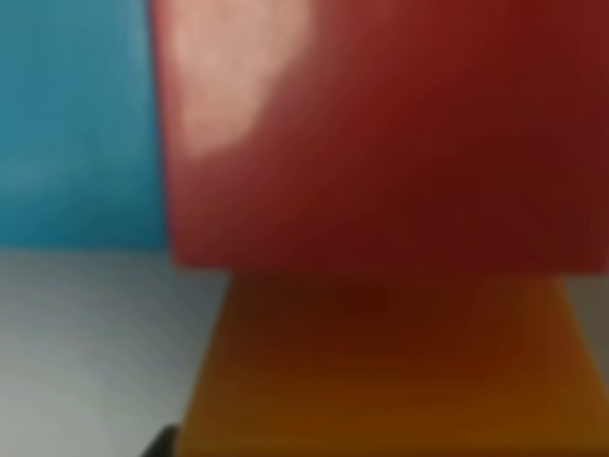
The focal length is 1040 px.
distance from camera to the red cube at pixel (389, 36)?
8.9 centimeters
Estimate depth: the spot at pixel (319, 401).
11.0 centimeters
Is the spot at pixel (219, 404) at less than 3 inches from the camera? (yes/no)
No
